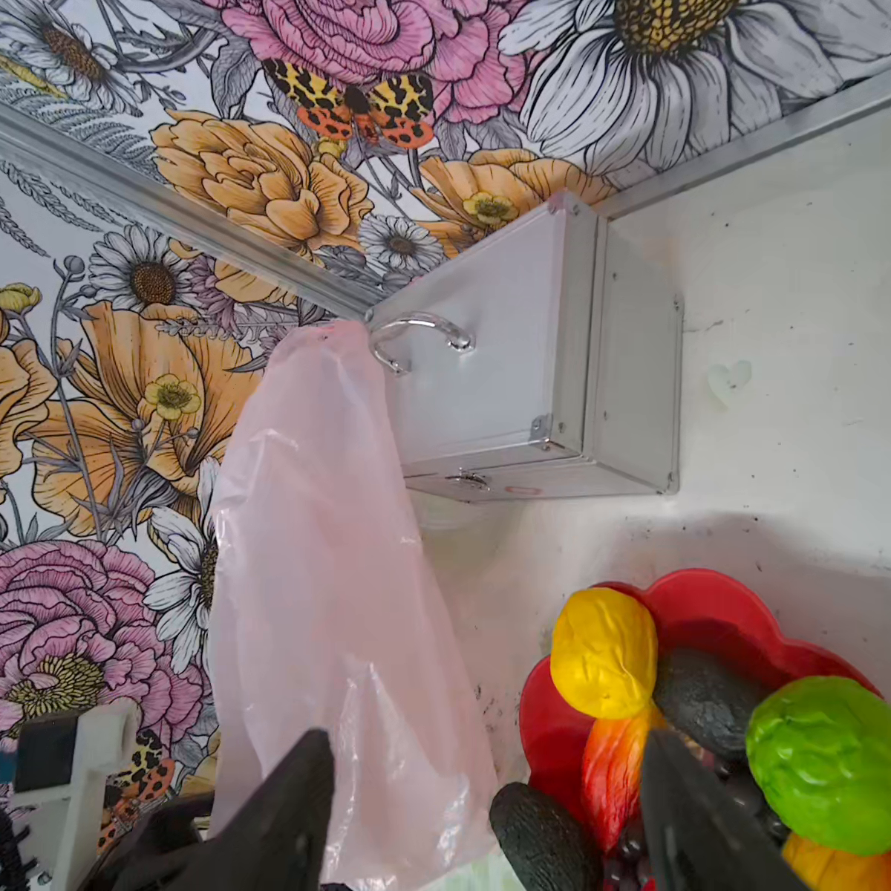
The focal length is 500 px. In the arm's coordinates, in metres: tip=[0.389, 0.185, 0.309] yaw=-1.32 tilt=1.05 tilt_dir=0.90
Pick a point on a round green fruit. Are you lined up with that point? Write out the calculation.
Round green fruit: pixel (839, 765)
Spot straight below the gripper: (822, 684)
Offset right in the picture ≈ 0.006 m
Offset up in the picture ≈ -0.028 m
Picture right, in the arm's axes = (cos(yaw), sin(yaw)) = (cos(-1.32), sin(-1.32)) = (0.248, -0.969)
Picture up, in the arm's axes = (-sin(yaw), cos(yaw)) = (0.969, 0.248)
Move = offset right · picture right + offset up · picture up = 0.006 · (0.248, -0.969) + (-0.028) · (0.969, 0.248) = (-0.026, -0.013) m
New position = tip + move = (0.389, 0.185) + (-0.026, -0.013) = (0.363, 0.172) m
Distance to move = √((-0.026)² + (-0.013)²) = 0.029 m
Lined up (within 0.02 m)? 0.029 ≥ 0.02, so no
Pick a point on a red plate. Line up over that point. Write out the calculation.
Red plate: pixel (710, 617)
Spot straight below the gripper: (822, 684)
Offset right in the picture ≈ -0.074 m
Offset up in the picture ≈ 0.030 m
Picture right, in the arm's axes = (cos(yaw), sin(yaw)) = (cos(-1.32), sin(-1.32)) = (0.248, -0.969)
Picture up, in the arm's axes = (-sin(yaw), cos(yaw)) = (0.969, 0.248)
Move = offset right · picture right + offset up · picture up = -0.074 · (0.248, -0.969) + 0.030 · (0.969, 0.248) = (0.011, 0.079) m
New position = tip + move = (0.389, 0.185) + (0.011, 0.079) = (0.400, 0.264) m
Distance to move = √(0.011² + 0.079²) = 0.080 m
Lined up before the move (within 0.02 m)? 0.080 ≥ 0.02, so no
